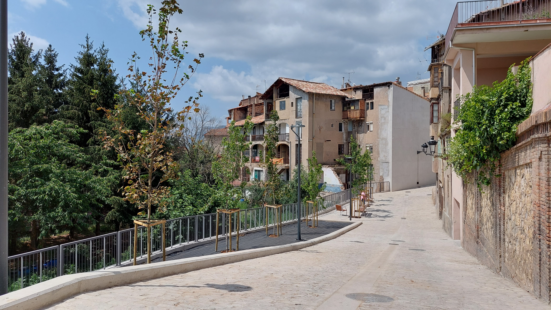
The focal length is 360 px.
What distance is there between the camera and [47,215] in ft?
57.2

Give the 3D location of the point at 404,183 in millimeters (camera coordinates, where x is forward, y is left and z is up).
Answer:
(45125, -16149, -3530)

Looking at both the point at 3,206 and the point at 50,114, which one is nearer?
the point at 3,206

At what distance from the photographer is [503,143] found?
354 inches

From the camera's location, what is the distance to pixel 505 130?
903 cm

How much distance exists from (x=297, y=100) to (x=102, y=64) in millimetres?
24356

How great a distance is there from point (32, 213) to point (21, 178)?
1948 millimetres

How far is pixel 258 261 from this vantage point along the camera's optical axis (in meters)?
10.9

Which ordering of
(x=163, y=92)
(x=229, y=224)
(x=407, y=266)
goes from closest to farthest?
1. (x=163, y=92)
2. (x=407, y=266)
3. (x=229, y=224)

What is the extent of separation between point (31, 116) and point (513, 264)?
28801 millimetres

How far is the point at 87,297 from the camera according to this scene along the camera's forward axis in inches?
212

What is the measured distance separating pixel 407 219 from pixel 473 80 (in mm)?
13948

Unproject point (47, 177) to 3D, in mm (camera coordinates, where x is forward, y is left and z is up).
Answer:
(17953, 11327, -1103)

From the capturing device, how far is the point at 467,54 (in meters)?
15.4

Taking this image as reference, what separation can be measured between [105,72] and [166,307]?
1027 inches

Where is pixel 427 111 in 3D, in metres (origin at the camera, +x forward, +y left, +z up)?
(47.94, -20.16, 5.80)

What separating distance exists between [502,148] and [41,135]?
784 inches

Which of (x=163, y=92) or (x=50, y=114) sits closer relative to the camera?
(x=163, y=92)

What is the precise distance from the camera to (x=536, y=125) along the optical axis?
22.6 ft

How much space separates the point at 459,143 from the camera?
39.0 ft

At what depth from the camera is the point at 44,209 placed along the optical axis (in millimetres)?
17703

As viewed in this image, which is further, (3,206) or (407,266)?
(407,266)

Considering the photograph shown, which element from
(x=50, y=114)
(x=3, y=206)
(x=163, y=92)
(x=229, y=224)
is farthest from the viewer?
(x=50, y=114)
